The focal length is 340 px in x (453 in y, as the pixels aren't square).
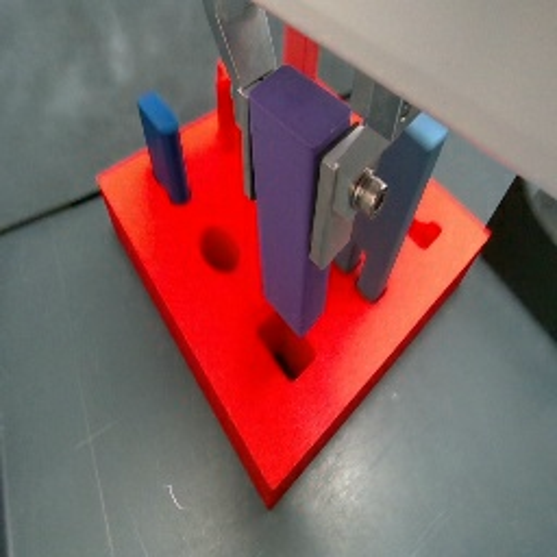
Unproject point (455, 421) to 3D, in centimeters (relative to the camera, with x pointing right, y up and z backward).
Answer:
(13.9, -7.9, -25.5)

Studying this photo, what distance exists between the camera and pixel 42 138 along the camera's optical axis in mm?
311

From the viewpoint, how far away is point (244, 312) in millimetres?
230

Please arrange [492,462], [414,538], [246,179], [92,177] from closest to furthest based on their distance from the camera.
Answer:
[246,179], [414,538], [492,462], [92,177]

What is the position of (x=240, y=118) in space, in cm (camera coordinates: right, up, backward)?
(-1.2, 4.6, -12.9)

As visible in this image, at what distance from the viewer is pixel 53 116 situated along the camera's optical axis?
12.30 inches

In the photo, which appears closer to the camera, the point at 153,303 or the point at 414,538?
the point at 414,538

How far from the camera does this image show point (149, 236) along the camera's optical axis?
0.833 feet

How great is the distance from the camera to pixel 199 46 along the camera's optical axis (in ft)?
1.164

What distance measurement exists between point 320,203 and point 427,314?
0.172 m

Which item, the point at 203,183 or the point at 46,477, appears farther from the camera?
the point at 203,183

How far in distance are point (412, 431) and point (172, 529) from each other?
17.3cm

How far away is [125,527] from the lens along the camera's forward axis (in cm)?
21.2

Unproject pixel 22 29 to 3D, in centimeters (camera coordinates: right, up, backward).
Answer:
(-21.7, 16.5, -29.5)

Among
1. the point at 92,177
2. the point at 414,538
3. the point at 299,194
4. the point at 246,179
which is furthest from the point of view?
the point at 92,177

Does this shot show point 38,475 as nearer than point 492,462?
Yes

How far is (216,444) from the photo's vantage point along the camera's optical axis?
0.238 metres

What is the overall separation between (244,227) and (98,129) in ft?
0.589

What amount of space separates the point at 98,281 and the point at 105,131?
0.118 metres

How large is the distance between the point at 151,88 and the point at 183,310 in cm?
20.8

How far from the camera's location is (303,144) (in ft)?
0.352

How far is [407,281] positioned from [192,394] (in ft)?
0.559

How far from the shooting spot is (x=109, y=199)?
270 millimetres
